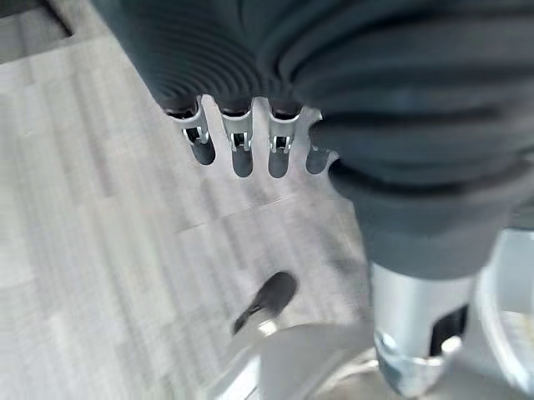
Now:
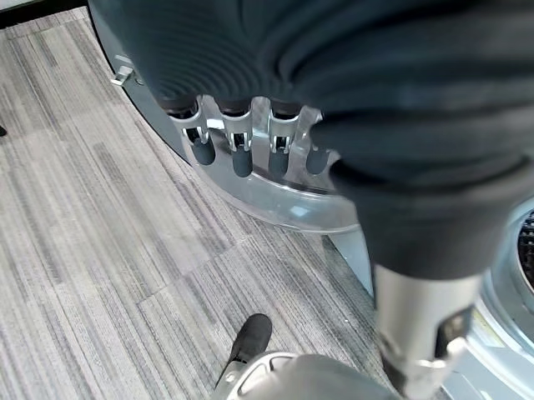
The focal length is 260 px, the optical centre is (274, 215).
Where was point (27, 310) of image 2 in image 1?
[77, 214]
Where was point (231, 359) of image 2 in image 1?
[253, 305]
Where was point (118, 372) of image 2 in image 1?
[151, 288]
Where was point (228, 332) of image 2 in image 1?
[254, 281]
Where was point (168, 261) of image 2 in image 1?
[211, 200]
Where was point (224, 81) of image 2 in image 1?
on the gripper
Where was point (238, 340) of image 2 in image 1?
[261, 291]
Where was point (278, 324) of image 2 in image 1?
[303, 284]
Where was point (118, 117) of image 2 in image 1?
hidden
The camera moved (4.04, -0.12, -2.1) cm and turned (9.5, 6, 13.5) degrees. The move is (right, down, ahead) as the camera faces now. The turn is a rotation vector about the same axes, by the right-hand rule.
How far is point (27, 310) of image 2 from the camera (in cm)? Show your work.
In image 1: (77, 214)
Lens distortion: small
Without the rotation = (77, 214) rotated by (-9.5, -6, -13.5) degrees = (35, 315)
Parallax in x = 35 - 27 = 8 px, too small to triangulate
Estimated depth ~ 50.1 cm
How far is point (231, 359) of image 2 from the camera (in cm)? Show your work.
In image 1: (253, 305)
Lens distortion: small
Without the rotation = (253, 305) rotated by (-9.5, -6, -13.5) degrees = (252, 364)
Parallax in x = 252 - 231 = 21 px
Pixels from centre = 252 - 274 = -22 px
Depth = (focal length * move right - pixels from centre * move ahead) / parallax = (260 * 4.04 - (-22) * (-2.1)) / 21 = (1050.4 - 46.2) / 21 = 1004.2 / 21 = 47.8 cm
